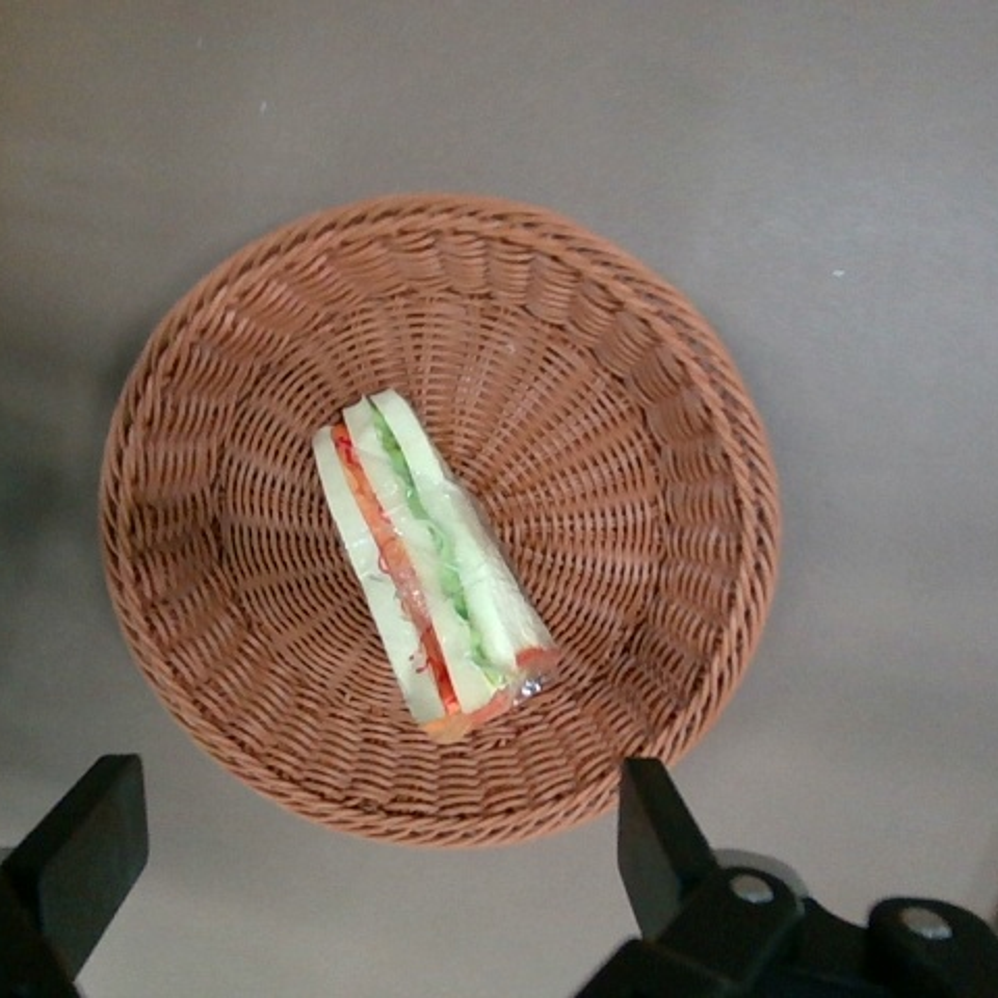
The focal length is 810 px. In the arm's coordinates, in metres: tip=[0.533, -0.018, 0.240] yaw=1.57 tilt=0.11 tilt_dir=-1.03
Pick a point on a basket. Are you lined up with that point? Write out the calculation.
Basket: at (589, 406)
Going straight down, the gripper lands at: (449, 562)
Error right in the picture ≈ 0.057 m
Error up in the picture ≈ 0.052 m
Picture right, in the arm's axes = (cos(yaw), sin(yaw)) = (cos(1.57), sin(1.57)) = (0.001, 1.000)
Picture up, in the arm's axes = (-sin(yaw), cos(yaw)) = (-1.000, 0.001)
Move = error right × picture right + error up × picture up = 0.057 × (0.001, 1.000) + 0.052 × (-1.000, 0.001) = (-0.052, 0.057) m
Target = tip + move = (0.533, -0.018) + (-0.052, 0.057) = (0.481, 0.039) m
Length of the move = √((-0.052)² + 0.057²) = 0.077 m
Lined up (within 0.02 m)? 0.077 ≥ 0.02, so no
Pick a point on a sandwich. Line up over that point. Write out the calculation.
Sandwich: at (468, 645)
Going straight down, the gripper lands at: (449, 562)
Error right in the picture ≈ 0.008 m
Error up in the picture ≈ -0.024 m
Picture right, in the arm's axes = (cos(yaw), sin(yaw)) = (cos(1.57), sin(1.57)) = (0.001, 1.000)
Picture up, in the arm's axes = (-sin(yaw), cos(yaw)) = (-1.000, 0.001)
Move = error right × picture right + error up × picture up = 0.008 × (0.001, 1.000) + (-0.024) × (-1.000, 0.001) = (0.024, 0.008) m
Target = tip + move = (0.533, -0.018) + (0.024, 0.008) = (0.557, -0.010) m
Length of the move = √(0.024² + 0.008²) = 0.025 m
Lined up before moving (within 0.02 m)? 0.025 ≥ 0.02, so no
